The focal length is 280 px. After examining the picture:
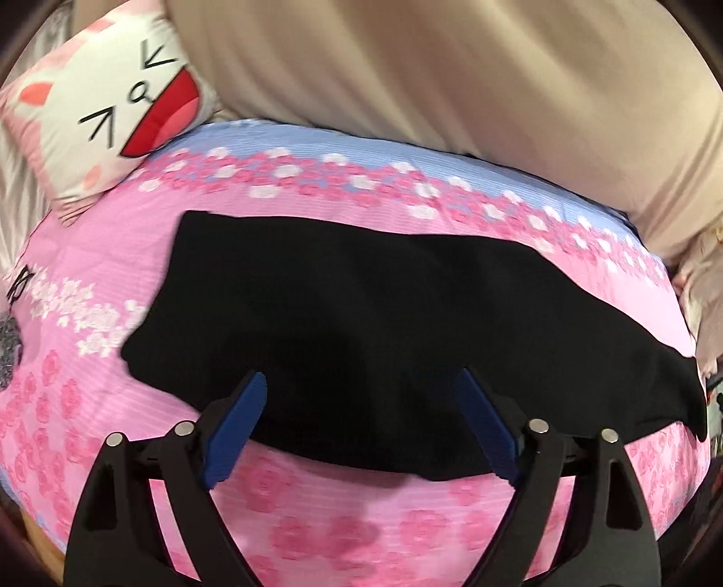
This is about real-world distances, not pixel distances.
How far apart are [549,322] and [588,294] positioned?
0.102 meters

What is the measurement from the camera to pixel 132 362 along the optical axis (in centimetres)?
16.0

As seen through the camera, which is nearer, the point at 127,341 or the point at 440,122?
the point at 127,341

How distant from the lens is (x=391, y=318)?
0.689 ft

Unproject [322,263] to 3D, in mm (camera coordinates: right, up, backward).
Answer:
(-31, 26, -227)

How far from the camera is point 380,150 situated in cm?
41.2

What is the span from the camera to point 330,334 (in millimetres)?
196

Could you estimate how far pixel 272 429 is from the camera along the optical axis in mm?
157

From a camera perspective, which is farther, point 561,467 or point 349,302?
point 349,302

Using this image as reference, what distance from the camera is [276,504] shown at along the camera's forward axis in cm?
13.2

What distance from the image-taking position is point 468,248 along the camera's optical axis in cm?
25.3

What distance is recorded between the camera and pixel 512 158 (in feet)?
1.292

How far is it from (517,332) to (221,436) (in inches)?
9.29

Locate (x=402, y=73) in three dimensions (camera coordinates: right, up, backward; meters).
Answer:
(0.060, 0.316, -0.301)

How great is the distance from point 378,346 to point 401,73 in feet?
1.215

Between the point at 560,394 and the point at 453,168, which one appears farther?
the point at 453,168

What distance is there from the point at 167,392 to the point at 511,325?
28.5cm
